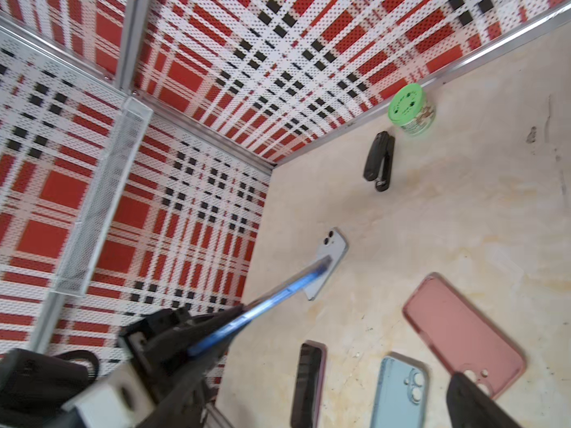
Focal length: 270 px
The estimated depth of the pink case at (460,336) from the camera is 34.9 cm.
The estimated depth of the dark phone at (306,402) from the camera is 50.6 cm.
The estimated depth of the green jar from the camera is 45.8 cm.
